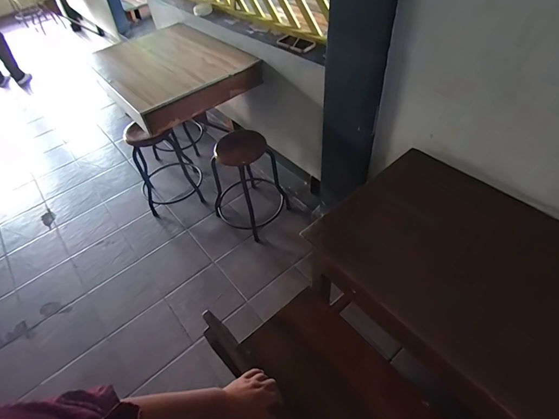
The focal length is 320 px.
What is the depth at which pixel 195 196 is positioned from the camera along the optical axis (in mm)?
1873

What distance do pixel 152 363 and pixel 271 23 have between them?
1.591 meters

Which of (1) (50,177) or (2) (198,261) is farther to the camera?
(1) (50,177)

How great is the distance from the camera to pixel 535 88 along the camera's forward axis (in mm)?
707

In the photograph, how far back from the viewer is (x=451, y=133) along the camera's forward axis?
897 mm

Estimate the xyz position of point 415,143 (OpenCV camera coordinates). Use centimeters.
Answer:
(41.9, -20.6, 99.5)

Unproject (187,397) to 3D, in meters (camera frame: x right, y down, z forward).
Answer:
(-0.141, 0.286, 0.478)

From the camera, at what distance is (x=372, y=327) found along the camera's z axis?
141.8 cm

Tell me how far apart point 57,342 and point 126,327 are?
1.017 ft

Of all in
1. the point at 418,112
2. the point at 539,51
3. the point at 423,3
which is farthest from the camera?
the point at 418,112

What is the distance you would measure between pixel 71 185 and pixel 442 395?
94.21 inches

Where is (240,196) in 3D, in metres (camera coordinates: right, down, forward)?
(-0.238, -0.082, 1.904)

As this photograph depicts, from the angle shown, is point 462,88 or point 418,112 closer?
point 462,88

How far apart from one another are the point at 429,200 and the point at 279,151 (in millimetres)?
854

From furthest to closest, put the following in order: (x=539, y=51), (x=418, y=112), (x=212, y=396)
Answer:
(x=418, y=112), (x=539, y=51), (x=212, y=396)

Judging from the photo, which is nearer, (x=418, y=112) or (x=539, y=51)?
(x=539, y=51)

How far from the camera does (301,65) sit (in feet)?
4.352

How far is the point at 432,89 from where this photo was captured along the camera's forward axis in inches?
34.27

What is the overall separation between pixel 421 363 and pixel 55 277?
5.904 ft

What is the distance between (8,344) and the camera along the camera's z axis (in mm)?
1436

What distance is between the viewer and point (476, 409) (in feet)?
3.710

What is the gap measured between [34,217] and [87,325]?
0.916 m

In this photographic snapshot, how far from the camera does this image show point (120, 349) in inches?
54.95
